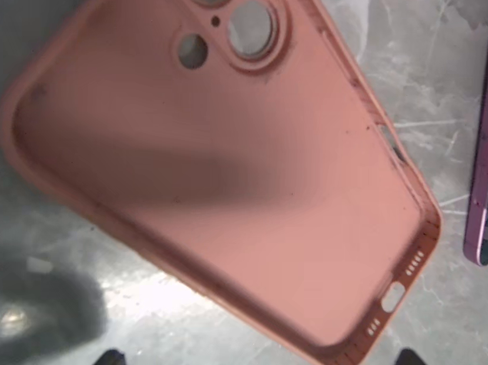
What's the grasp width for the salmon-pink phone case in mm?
Roughly 82 millimetres
